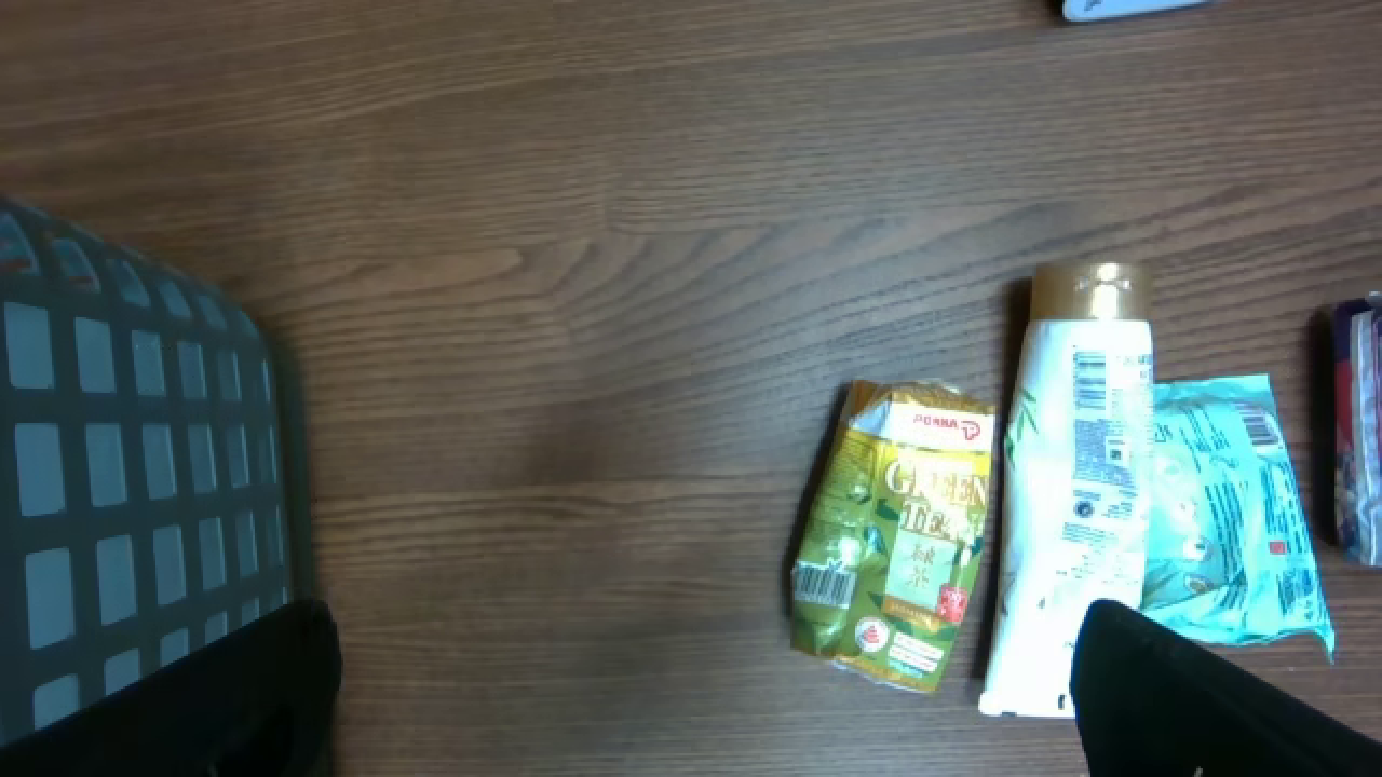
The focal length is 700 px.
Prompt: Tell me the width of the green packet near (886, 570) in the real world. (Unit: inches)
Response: I'd estimate 3.0 in.

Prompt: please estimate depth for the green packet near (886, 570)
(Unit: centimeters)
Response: It's 31.0 cm away.

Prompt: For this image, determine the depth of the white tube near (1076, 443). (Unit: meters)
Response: Looks like 0.309 m.

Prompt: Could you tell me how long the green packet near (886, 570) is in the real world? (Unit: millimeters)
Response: close to 128 mm

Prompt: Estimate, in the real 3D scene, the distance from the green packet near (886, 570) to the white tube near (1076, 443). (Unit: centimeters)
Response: Straight line: 10.1 cm.

